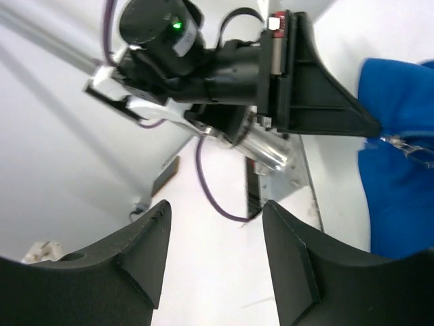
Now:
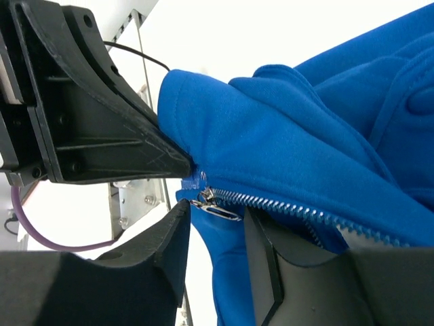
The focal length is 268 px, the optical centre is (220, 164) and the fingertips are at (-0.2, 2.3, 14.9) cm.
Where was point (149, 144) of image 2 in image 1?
[351, 110]
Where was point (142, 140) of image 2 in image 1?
[346, 106]
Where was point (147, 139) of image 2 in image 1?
[350, 106]
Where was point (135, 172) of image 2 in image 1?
[335, 130]
